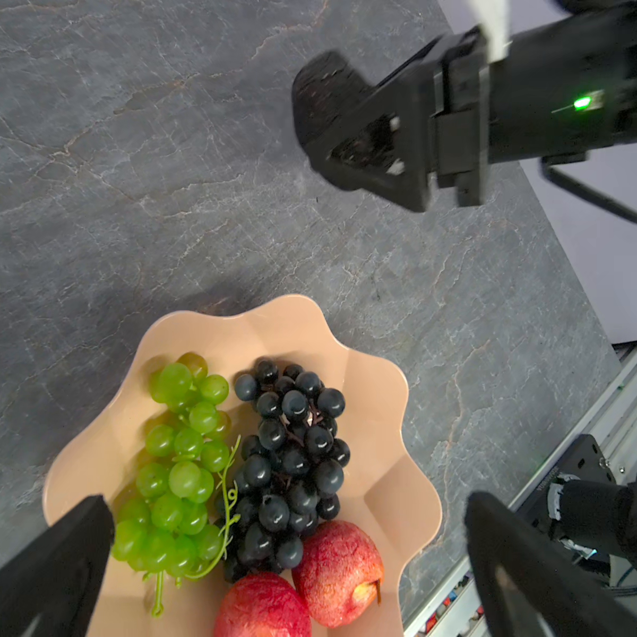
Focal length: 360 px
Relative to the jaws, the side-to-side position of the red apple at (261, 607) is 0.8 cm to the left.
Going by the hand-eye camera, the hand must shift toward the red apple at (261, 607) down.
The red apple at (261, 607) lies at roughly 19.8 cm from the camera.
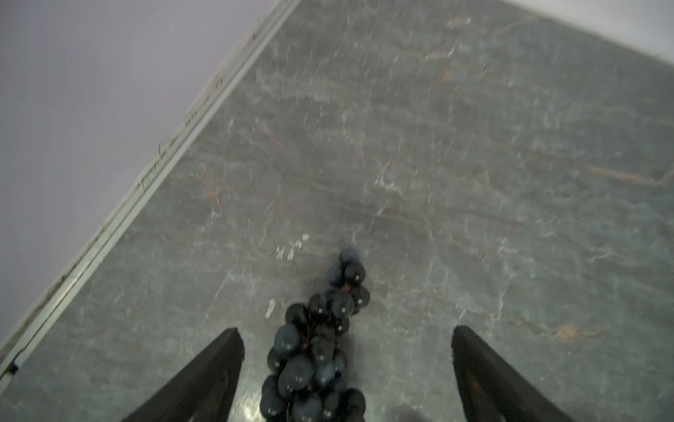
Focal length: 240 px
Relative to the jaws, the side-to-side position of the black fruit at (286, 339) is 3.5 cm to the left.
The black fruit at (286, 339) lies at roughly 16.0 cm from the camera.
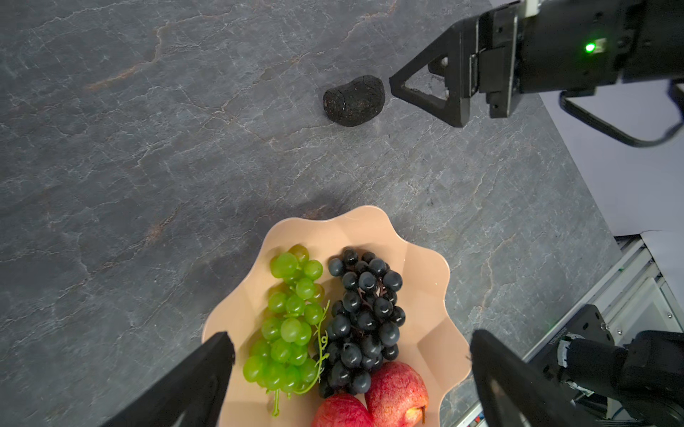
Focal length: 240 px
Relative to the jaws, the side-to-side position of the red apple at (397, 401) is 4.8 cm to the right.
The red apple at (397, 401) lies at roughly 21.4 cm from the camera.
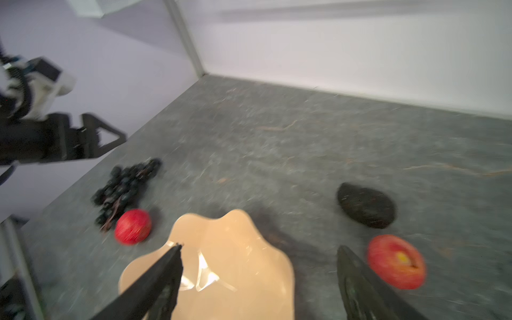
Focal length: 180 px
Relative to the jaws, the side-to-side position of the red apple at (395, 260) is 16.8 cm to the right.
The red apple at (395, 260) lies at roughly 21.6 cm from the camera.
